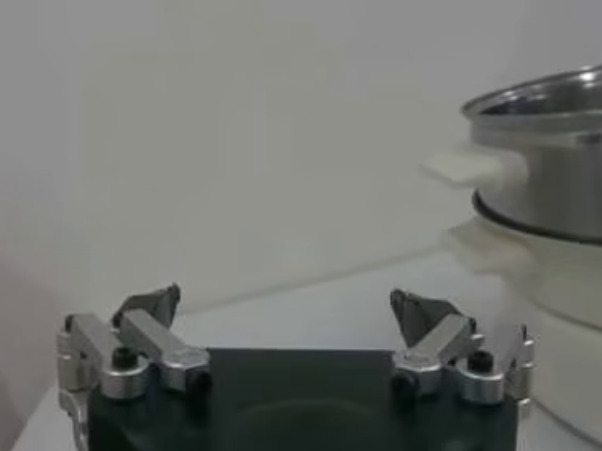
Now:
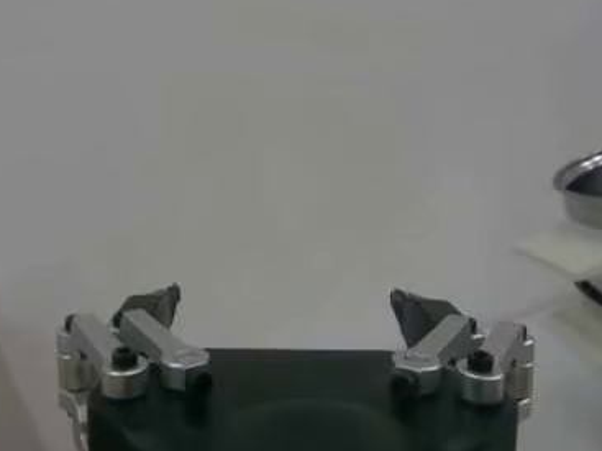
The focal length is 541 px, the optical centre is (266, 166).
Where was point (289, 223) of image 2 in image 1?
[229, 151]
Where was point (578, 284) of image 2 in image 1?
[473, 199]
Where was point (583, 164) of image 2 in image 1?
[495, 98]
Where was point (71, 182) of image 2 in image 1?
[15, 100]
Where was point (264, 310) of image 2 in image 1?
[203, 233]
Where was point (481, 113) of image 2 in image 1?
[420, 54]
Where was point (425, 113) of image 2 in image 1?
[366, 51]
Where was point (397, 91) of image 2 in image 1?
[341, 26]
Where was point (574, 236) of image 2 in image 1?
[466, 153]
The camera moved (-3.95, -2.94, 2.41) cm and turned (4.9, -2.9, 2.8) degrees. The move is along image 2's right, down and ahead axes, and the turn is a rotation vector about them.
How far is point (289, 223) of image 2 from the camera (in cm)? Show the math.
In image 1: (229, 151)
Lens distortion: small
With the camera's turn undone = (229, 151) rotated by (-4.9, 2.9, -2.8) degrees = (257, 198)
Disparity in x = 257 - 289 = -32 px
Pixels from centre = 257 - 266 = -9 px
Depth = (focal length * move right - pixels from centre * move ahead) / disparity = (541 * (-3.95) - (-9) * 2.41) / (-32) = (-2136.95 - (-21.69)) / (-32) = -2115.26 / (-32) = 66.1 cm
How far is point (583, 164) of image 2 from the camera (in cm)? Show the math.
In image 1: (495, 98)
Lens distortion: small
With the camera's turn undone = (495, 98) rotated by (-4.9, 2.9, -2.8) degrees = (523, 132)
Disparity in x = 523 - 583 = -60 px
Pixels from centre = 523 - 266 = 257 px
Depth = (focal length * move right - pixels from centre * move ahead) / disparity = (541 * (-3.95) - 257 * 2.41) / (-60) = (-2136.95 - 619.37) / (-60) = -2756.32 / (-60) = 45.9 cm
